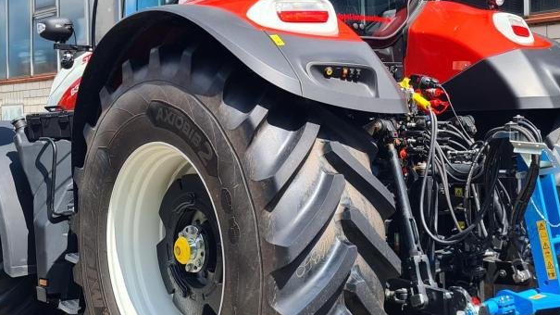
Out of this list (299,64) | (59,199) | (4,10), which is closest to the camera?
(299,64)

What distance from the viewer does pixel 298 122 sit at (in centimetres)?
272

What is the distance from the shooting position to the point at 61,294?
4.12 meters

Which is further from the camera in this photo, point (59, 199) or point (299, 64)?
point (59, 199)

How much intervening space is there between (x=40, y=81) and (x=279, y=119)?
11.4 meters

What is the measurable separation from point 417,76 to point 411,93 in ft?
1.71

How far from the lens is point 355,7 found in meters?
3.79

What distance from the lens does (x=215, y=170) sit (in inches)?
110

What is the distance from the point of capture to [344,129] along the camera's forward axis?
2.77 m

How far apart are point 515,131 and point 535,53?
2.06ft

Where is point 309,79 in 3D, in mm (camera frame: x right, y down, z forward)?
(100, -261, 2620)

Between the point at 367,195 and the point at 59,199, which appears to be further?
the point at 59,199

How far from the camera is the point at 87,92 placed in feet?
11.8

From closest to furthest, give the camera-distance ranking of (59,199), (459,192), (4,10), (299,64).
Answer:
(299,64), (459,192), (59,199), (4,10)

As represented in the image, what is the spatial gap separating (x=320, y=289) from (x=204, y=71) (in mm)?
893

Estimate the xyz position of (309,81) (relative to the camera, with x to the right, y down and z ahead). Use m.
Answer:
(0.10, -0.25, 2.61)

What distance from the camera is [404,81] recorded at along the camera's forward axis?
3.42 meters

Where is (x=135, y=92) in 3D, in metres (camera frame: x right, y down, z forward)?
(-0.57, -0.26, 3.16)

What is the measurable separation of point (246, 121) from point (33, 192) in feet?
6.82

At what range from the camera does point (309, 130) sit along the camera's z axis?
2.68m

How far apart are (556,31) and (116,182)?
4439 mm

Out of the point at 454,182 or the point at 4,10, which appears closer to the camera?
the point at 454,182

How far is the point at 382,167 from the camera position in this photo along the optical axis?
3.14 meters
